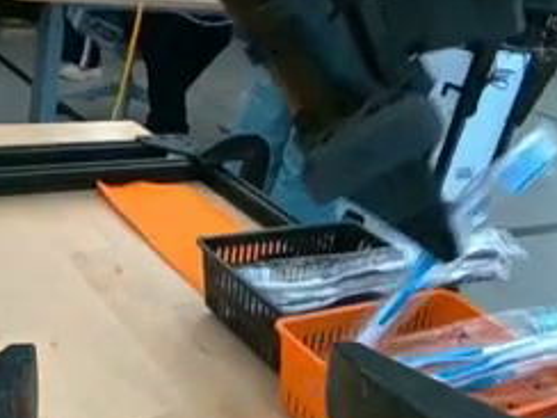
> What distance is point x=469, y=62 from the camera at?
Roughly 2439 millimeters from the viewpoint.
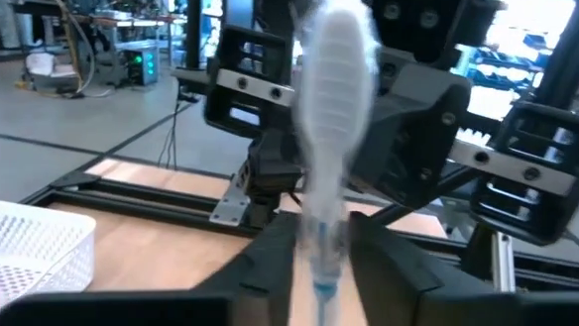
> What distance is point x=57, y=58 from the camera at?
Roughly 3936 millimeters from the viewpoint.
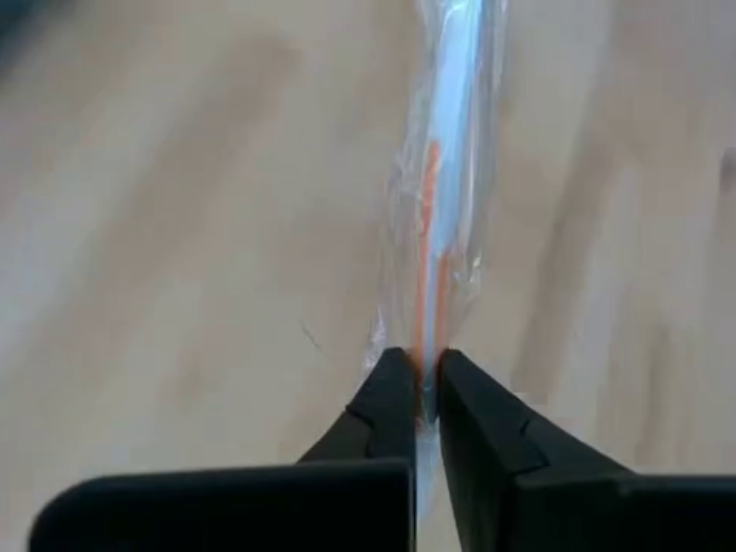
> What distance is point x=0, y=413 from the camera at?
Roughly 227 millimeters from the viewpoint.
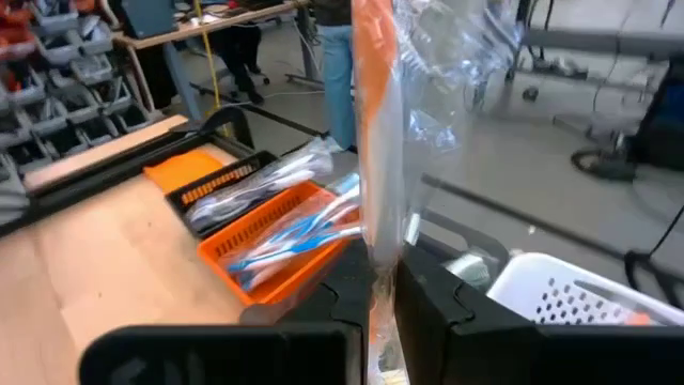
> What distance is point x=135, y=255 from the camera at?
Roughly 433 millimeters from the viewpoint.
